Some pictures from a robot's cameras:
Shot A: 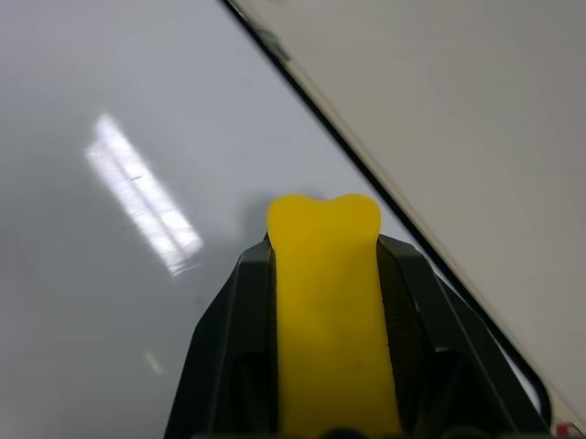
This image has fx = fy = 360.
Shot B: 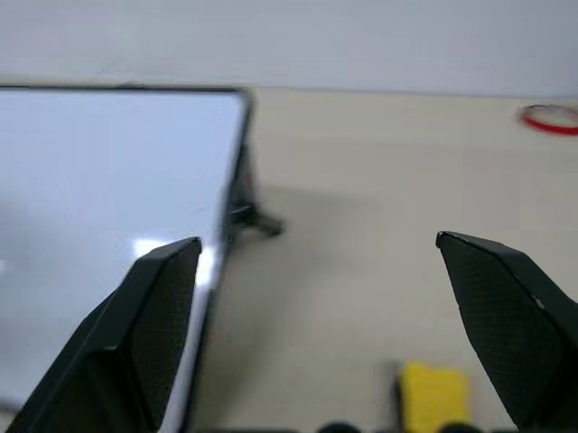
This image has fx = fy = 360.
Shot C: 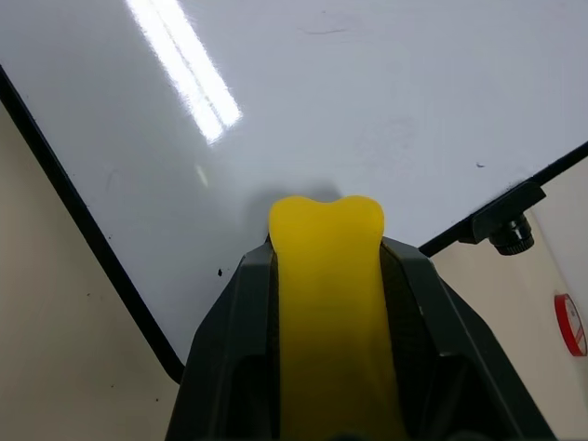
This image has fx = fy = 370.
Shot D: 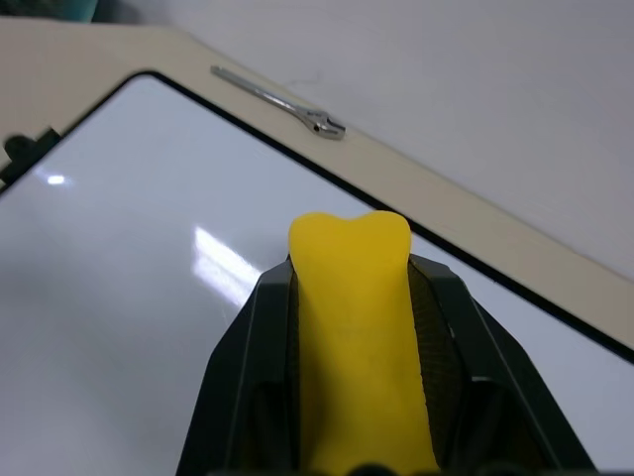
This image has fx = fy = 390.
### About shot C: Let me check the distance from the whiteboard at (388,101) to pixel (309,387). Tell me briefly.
Looks like 0.09 metres.

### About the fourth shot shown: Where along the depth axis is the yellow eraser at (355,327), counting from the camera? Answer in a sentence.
I'd estimate 0.09 metres.

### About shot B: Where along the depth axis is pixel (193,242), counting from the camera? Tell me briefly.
0.10 metres, roughly.

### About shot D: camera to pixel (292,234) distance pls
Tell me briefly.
Somewhere near 0.10 metres.

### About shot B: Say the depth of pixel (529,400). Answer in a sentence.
It's roughly 0.07 metres from the lens.

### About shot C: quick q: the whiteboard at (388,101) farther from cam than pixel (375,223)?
Yes.

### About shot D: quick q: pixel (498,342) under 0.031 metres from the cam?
No.

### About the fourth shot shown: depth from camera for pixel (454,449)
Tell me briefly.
About 0.07 metres.

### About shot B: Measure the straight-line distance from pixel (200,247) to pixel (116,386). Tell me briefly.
Around 0.05 metres.

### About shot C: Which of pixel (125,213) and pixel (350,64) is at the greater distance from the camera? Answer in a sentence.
The farther one is pixel (350,64).

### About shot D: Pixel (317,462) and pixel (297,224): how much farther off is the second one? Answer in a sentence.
The gap is 0.03 metres.

